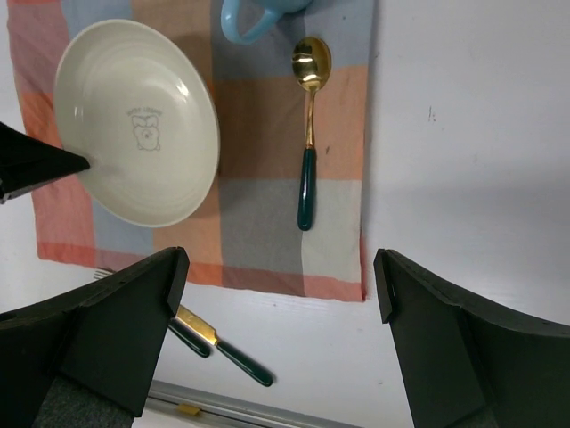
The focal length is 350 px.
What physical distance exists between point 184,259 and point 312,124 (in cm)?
22.4

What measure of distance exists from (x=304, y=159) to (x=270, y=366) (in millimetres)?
252

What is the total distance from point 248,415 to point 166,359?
135 mm

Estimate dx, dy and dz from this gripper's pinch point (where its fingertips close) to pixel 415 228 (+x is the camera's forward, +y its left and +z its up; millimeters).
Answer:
(182, -122, 3)

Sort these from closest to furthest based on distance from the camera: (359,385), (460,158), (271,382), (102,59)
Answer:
1. (460,158)
2. (102,59)
3. (359,385)
4. (271,382)

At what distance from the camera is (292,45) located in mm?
337

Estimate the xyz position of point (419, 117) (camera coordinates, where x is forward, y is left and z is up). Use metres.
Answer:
(0.313, -0.113, 0.085)

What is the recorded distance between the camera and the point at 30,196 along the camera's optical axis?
51.9 cm

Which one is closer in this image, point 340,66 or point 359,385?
point 340,66

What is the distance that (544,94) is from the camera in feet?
0.912

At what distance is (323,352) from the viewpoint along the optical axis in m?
0.391

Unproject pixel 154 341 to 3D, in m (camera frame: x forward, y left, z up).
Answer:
(0.124, 0.049, -0.046)

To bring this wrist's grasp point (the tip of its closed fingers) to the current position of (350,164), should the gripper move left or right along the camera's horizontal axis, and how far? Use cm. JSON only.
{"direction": "right", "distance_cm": 6.1}

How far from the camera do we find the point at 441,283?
0.336ft

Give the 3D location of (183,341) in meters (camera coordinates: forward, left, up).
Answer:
(0.453, 0.142, -0.169)

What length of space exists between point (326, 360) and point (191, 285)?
18.9cm

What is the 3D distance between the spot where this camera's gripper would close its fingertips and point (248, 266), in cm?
25.9

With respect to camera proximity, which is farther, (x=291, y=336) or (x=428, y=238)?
(x=291, y=336)

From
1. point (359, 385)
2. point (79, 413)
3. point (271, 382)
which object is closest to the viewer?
point (79, 413)

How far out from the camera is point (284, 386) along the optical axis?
1.376ft

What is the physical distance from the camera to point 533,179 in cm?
29.1

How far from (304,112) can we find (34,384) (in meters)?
0.313

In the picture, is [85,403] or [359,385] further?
[359,385]

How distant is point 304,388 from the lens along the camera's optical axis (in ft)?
1.345

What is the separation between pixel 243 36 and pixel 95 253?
367 mm

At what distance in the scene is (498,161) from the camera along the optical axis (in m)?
0.298

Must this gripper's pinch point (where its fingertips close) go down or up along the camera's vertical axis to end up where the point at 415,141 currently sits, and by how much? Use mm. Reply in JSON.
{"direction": "up", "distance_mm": 83}
